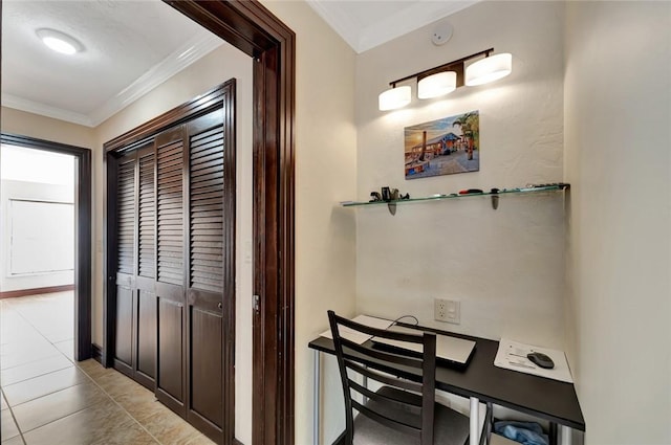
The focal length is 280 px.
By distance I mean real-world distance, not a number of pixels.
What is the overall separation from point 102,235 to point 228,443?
240 cm

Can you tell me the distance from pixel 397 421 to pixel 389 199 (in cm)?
106

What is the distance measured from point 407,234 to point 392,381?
2.80 feet

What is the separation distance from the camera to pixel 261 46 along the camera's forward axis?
1294mm

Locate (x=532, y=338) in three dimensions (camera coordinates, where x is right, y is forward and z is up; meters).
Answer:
(0.92, 1.29, -0.54)

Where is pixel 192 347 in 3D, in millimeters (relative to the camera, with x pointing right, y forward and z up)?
(-994, 1915, -867)

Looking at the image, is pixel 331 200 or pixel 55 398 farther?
pixel 55 398

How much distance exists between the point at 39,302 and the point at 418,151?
23.8 ft

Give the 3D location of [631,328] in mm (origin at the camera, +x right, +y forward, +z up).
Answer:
(528, 491, -189)

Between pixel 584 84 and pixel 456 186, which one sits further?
pixel 456 186

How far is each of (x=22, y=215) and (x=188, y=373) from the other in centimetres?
635

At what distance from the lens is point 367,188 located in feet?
5.94

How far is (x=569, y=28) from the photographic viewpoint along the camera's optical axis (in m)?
1.09

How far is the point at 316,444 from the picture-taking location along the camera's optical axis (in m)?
1.41

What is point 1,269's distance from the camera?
17.6 feet

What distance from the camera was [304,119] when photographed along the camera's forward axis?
56.1 inches

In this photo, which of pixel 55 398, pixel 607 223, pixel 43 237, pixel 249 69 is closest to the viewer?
pixel 607 223

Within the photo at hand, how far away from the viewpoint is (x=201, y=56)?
185 cm

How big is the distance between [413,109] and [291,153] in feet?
2.66

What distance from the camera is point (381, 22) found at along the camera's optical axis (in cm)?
170

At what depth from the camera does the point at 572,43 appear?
1.02 meters

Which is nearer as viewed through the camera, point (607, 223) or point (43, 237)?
point (607, 223)

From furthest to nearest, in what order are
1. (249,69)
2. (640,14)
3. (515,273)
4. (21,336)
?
(21,336) → (249,69) → (515,273) → (640,14)
